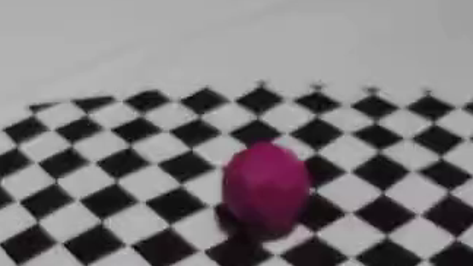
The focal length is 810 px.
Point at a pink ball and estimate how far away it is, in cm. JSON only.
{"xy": [267, 184], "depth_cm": 29.6}
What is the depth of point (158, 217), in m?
0.32
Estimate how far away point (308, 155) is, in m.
0.36
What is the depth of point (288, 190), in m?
0.30
